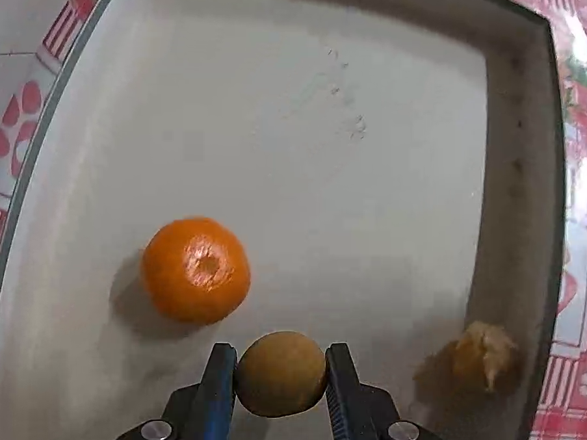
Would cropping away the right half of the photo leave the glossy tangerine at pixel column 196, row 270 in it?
yes
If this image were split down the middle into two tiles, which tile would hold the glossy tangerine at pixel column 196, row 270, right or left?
left
